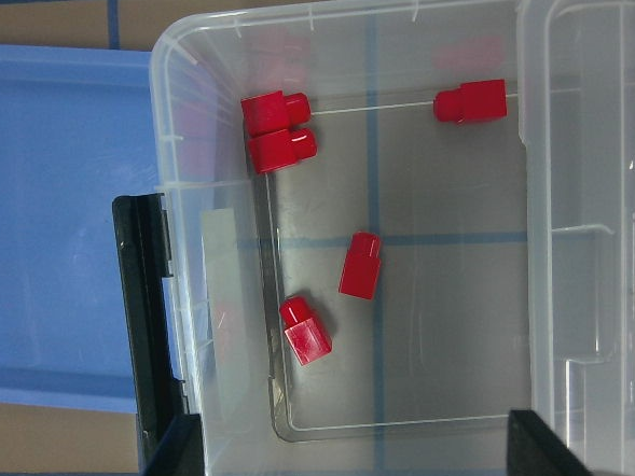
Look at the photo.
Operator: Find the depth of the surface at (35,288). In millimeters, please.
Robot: It's about 512mm away.
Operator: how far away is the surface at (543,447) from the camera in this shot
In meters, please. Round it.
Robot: Somewhere near 0.12m.
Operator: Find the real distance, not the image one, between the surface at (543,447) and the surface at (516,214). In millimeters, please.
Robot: Straight line: 387mm.
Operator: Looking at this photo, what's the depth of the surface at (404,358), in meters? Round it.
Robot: It's 0.50m away.
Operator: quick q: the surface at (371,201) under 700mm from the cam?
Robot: Yep
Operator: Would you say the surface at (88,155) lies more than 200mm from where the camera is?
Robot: Yep
